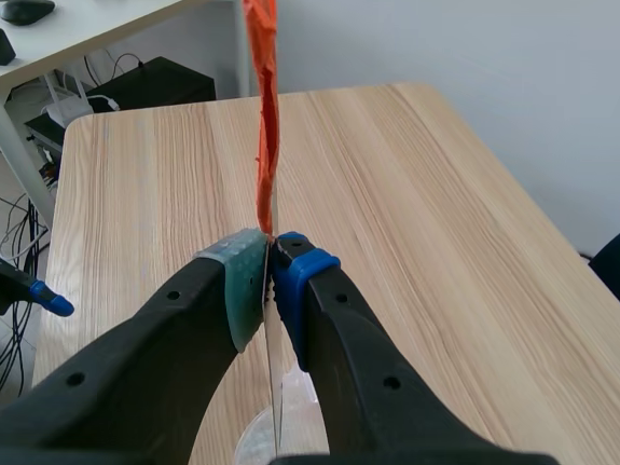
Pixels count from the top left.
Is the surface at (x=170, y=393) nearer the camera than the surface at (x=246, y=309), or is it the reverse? surface at (x=170, y=393)
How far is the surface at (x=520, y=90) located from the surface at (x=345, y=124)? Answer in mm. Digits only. 437
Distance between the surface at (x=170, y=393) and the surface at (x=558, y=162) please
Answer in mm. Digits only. 976
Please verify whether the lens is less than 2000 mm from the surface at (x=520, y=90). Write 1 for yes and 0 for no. 1
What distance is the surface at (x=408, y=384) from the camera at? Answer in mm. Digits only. 65
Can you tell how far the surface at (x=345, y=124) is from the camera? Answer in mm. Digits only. 646
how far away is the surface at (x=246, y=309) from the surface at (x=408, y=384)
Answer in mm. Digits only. 58
